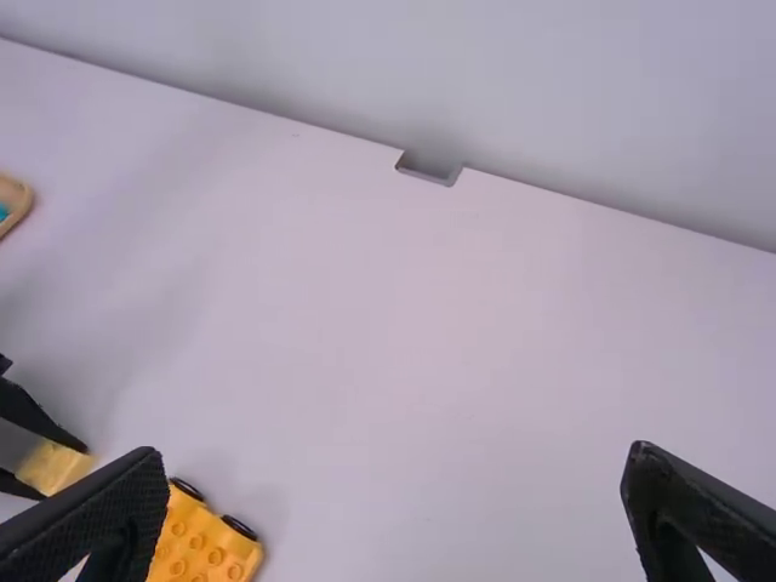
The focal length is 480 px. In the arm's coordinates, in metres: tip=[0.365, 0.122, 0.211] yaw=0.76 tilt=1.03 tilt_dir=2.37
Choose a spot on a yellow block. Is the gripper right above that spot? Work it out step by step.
Yellow block: at (198, 546)
Going straight down, the gripper lands at: (423, 560)
Gap right in the image ≈ -0.141 m
Gap up in the image ≈ 0.008 m
Image right, in the arm's axes = (cos(yaw), sin(yaw)) = (cos(0.76), sin(0.76)) = (0.725, 0.689)
Image up, in the arm's axes = (-sin(yaw), cos(yaw)) = (-0.689, 0.725)
Move = gap right · image right + gap up · image up = -0.141 · (0.725, 0.689) + 0.008 · (-0.689, 0.725) = (-0.108, -0.091) m
New position = tip + move = (0.365, 0.122) + (-0.108, -0.091) = (0.257, 0.031) m
Length of the move = √((-0.108)² + (-0.091)²) = 0.141 m
Lined up (within 0.02 m)? 0.141 ≥ 0.02, so no
